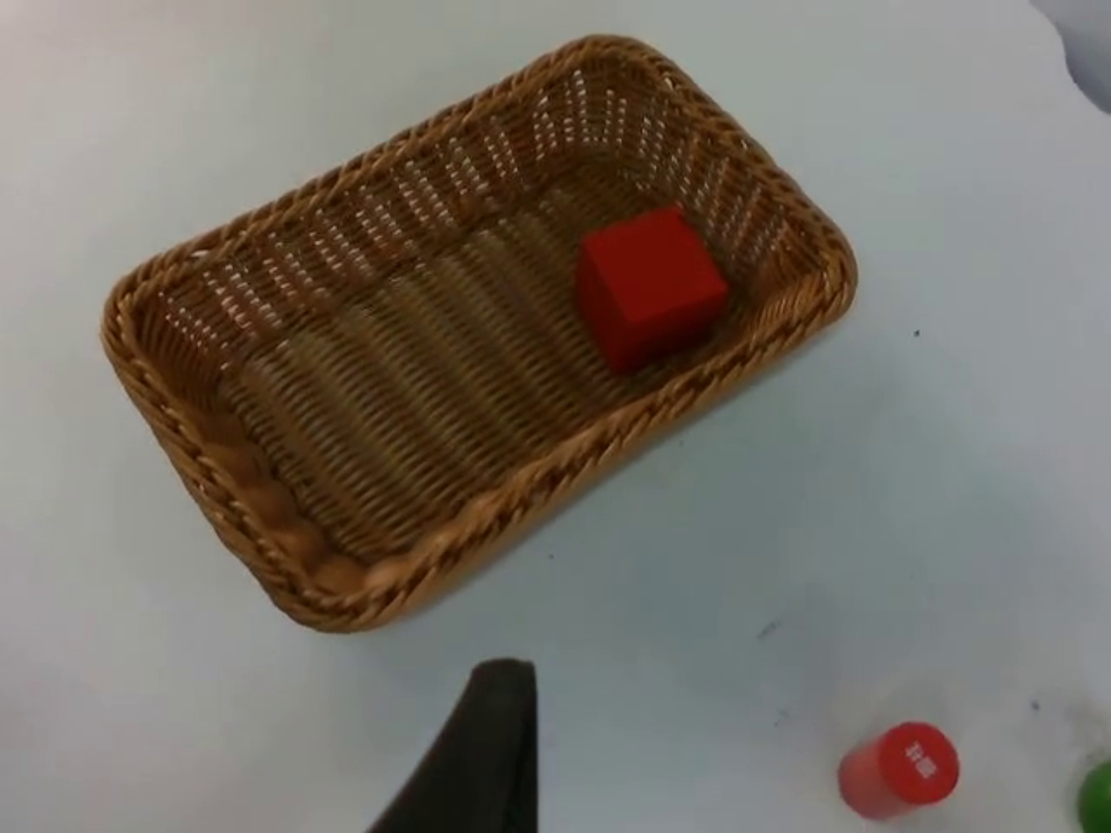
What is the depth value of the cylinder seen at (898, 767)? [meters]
Approximately 0.378 meters

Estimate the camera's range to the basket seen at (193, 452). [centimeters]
Approximately 42.1 centimeters

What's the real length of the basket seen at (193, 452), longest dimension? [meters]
Approximately 0.297 meters

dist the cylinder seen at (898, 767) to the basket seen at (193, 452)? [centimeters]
Approximately 29.0 centimeters

